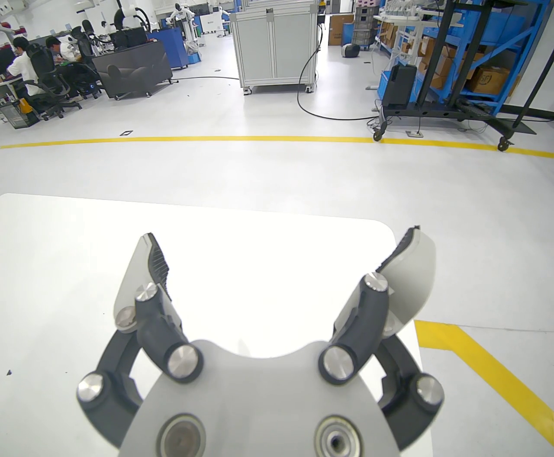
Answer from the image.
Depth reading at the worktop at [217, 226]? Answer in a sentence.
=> I'd estimate 38 cm.
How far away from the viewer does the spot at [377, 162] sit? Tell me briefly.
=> Approximately 145 cm.
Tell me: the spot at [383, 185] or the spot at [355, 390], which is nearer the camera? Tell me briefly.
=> Should be the spot at [355, 390].
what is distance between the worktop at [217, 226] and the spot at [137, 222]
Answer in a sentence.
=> I'd say 16 cm.
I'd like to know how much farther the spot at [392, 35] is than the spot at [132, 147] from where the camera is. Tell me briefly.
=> Just about 134 cm.
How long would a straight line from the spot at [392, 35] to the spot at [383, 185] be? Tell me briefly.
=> Just about 386 cm.
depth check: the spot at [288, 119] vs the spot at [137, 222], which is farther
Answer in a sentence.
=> The spot at [288, 119] is farther.
